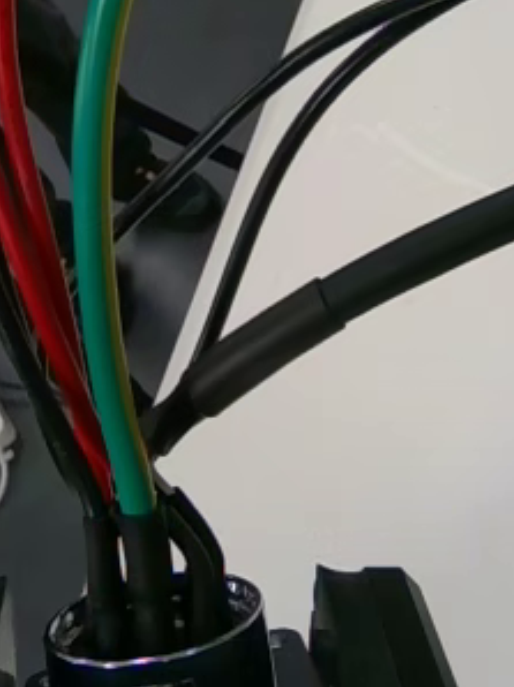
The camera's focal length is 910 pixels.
Quick check: how far is the spot at pixel 229,485 from the spot at pixel 187,56?
a: 1565 mm
b: 4593 mm
c: 2681 mm
d: 7870 mm
=> a
What's the spatial distance between the spot at pixel 107,406 and the spot at pixel 47,340 (millimeters)?
=> 10 mm.
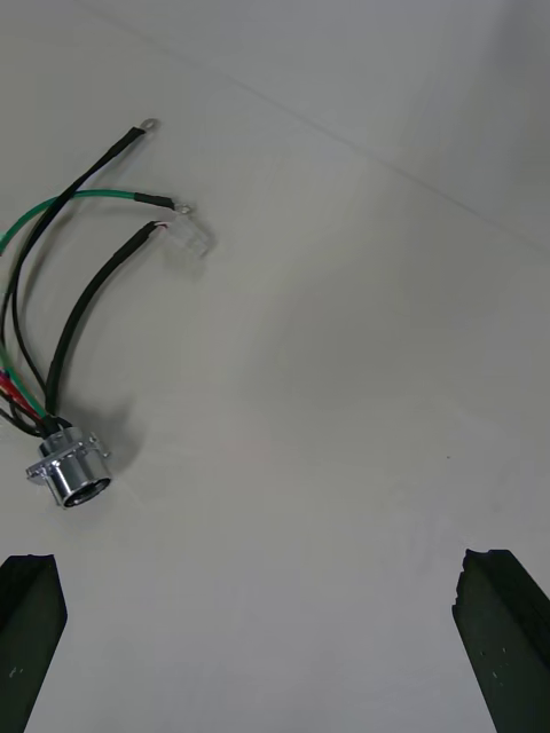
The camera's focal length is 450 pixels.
Quick check: how far is the spot at pixel 344,97 from the spot at pixel 321,124?
a: 28 mm
b: 79 mm
c: 47 mm
d: 17 mm
=> d
What's the spatial distance between the spot at pixel 415,144 and the spot at pixel 325,557?
a: 207 mm
b: 106 mm
=> a
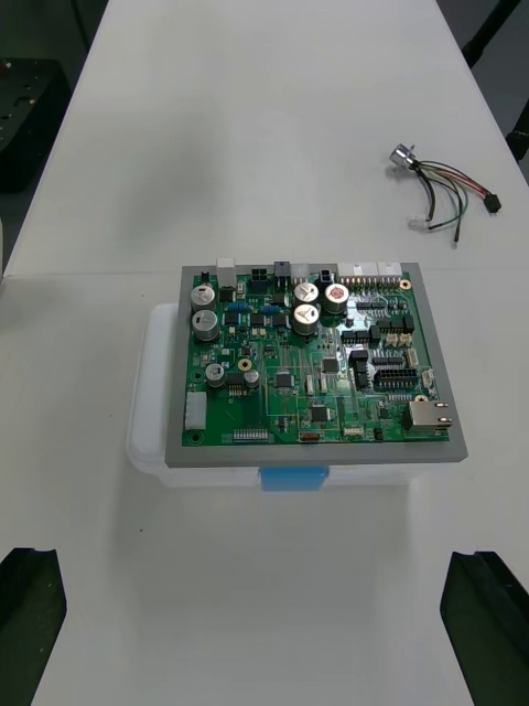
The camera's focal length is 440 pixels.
Quick check: how far is the spot at pixel 309,557 from the spot at pixel 149,292?
a: 486 mm
b: 335 mm
c: 230 mm
=> b
What's the spatial distance between the spot at pixel 65,439 and the spot at pixel 290,299?
a: 264 mm
b: 174 mm
=> a
